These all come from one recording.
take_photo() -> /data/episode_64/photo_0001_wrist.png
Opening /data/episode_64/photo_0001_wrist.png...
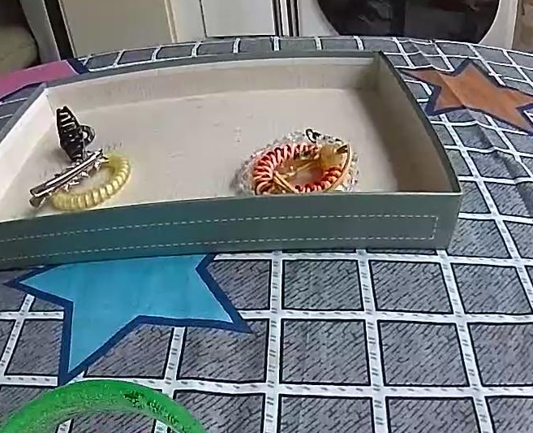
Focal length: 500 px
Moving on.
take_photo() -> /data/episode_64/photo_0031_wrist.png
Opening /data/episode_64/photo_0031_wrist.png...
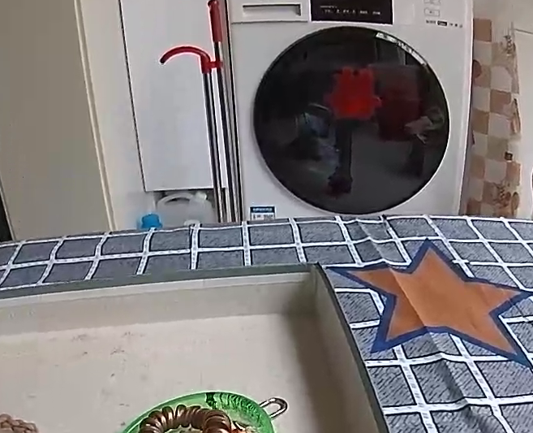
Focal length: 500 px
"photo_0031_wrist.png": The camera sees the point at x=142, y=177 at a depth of 135.6 centimeters.
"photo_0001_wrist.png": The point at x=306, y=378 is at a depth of 19.4 centimeters.
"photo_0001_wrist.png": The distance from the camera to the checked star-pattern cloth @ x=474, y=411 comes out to 17.7 centimeters.
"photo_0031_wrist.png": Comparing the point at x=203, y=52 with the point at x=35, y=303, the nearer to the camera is the point at x=35, y=303.
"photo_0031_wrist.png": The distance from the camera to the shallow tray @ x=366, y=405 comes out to 20.7 centimeters.
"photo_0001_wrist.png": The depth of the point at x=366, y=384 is 19.1 centimeters.
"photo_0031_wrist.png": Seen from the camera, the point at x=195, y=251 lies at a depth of 41.1 centimeters.
